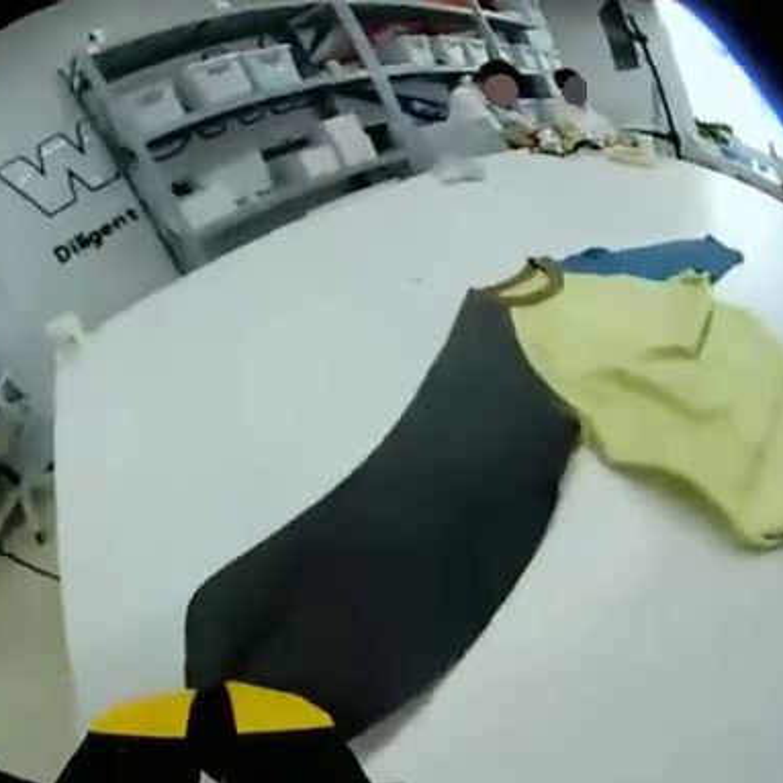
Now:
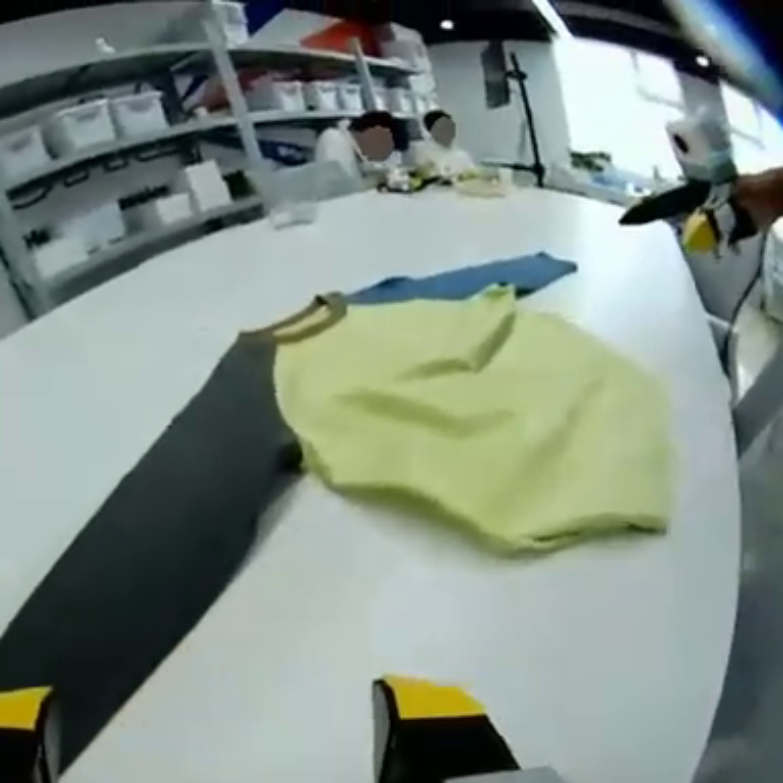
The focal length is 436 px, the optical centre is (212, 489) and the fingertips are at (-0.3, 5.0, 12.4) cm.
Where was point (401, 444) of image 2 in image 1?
[655, 426]
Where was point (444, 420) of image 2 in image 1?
[683, 405]
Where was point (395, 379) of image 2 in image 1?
[636, 358]
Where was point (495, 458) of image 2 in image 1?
[730, 452]
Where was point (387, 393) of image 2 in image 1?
[634, 373]
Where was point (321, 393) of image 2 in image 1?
[576, 365]
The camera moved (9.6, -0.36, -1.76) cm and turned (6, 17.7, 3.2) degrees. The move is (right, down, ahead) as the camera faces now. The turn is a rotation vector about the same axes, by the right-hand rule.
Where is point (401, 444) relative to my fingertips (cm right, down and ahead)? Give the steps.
Same point in image 1: (655, 426)
Lens distortion: too large to triangulate
Estimated depth ≈ 26.1 cm
Right of the camera ≈ 12.2 cm
Down from the camera ≈ -2.9 cm
Offset = (right, down, depth) − fingertips = (12.2, -2.9, 26.1) − (-0.3, 5.0, 12.4) = (12.5, -7.9, 13.7) cm
Between the fingers? no
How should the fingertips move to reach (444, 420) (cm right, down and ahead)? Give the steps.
Same point in image 1: (683, 405)
Lens distortion: too large to triangulate
Estimated depth ≈ 26.2 cm
Right of the camera ≈ 15.7 cm
Down from the camera ≈ -4.7 cm
Offset = (right, down, depth) − fingertips = (15.7, -4.7, 26.2) − (-0.3, 5.0, 12.4) = (16.0, -9.7, 13.8) cm
Between the fingers? no
